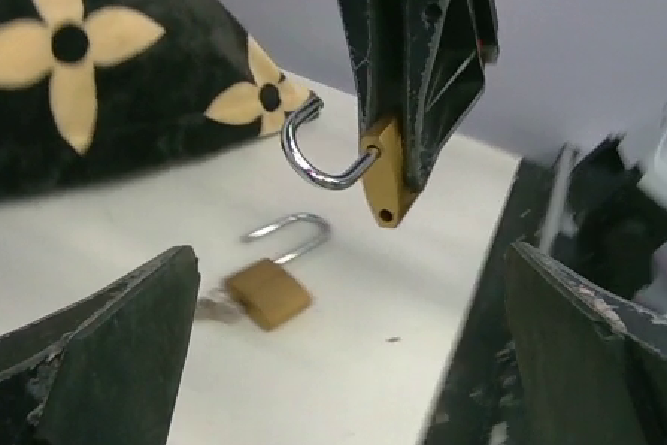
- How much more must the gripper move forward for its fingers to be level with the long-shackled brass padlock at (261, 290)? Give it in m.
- ~0.138 m
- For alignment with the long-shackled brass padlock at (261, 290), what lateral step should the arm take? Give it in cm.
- left 6.9 cm
